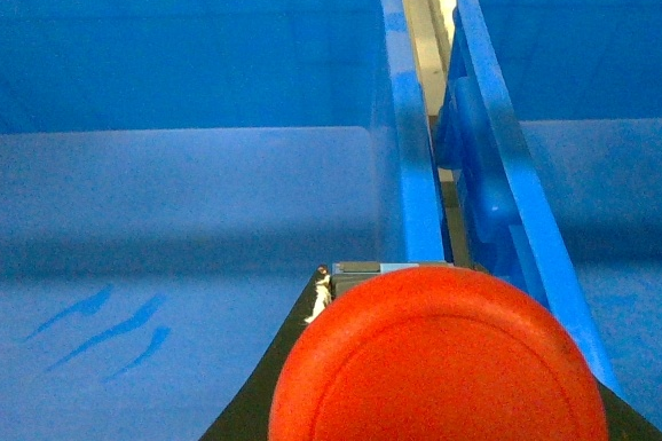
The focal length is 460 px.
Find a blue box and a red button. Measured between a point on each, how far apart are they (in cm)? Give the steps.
Blue box: pixel (202, 138), depth ≈ 44.2 cm
Red button: pixel (425, 352), depth ≈ 6.4 cm
Difference across the image ≈ 17.1 cm
Depth difference = 44.2 - 6.4 = 37.8 cm
Distance = √(difference across the image² + depth difference²) = √(17.1² + 37.8²) = 41.5 cm
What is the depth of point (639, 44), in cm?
38.8
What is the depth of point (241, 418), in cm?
6.0
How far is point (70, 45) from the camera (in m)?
0.372
